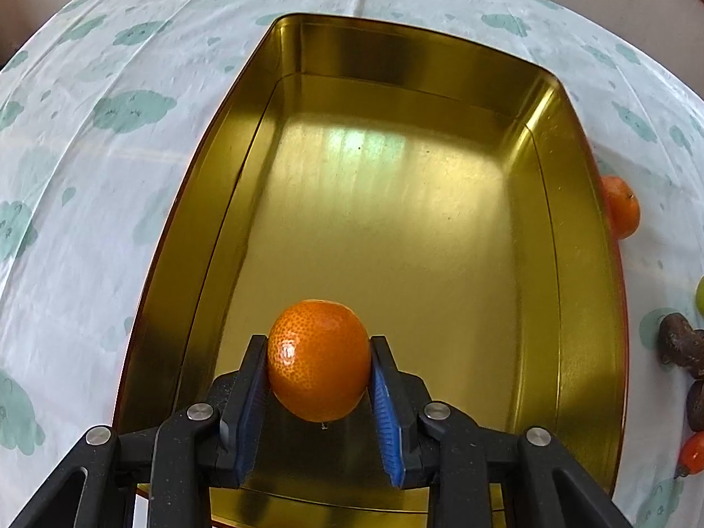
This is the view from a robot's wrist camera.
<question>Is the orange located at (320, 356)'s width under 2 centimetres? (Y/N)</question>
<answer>N</answer>
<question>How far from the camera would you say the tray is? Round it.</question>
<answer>18 centimetres</answer>
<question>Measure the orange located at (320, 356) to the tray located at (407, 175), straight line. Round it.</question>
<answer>11 centimetres</answer>
